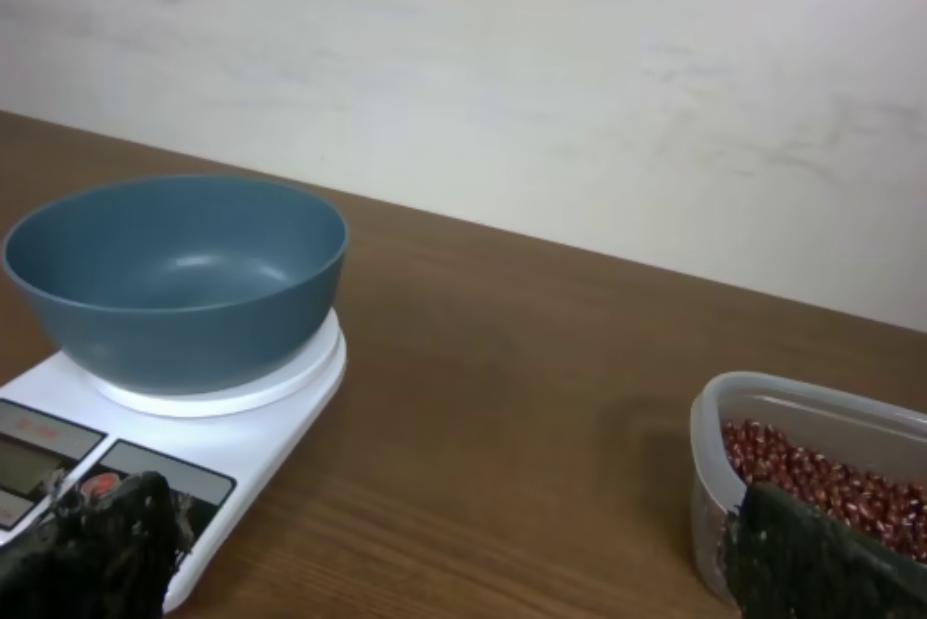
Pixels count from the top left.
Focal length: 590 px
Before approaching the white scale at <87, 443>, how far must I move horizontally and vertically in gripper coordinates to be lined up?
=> Left: 18.3cm, down: 11.3cm
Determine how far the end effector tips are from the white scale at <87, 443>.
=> About 26.5cm
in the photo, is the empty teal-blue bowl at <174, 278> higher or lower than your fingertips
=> Higher
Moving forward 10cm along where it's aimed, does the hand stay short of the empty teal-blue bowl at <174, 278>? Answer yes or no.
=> Yes
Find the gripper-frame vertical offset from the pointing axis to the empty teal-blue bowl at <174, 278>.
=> Down: 7.8cm
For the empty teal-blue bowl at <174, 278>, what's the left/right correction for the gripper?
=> Left: 18.8cm
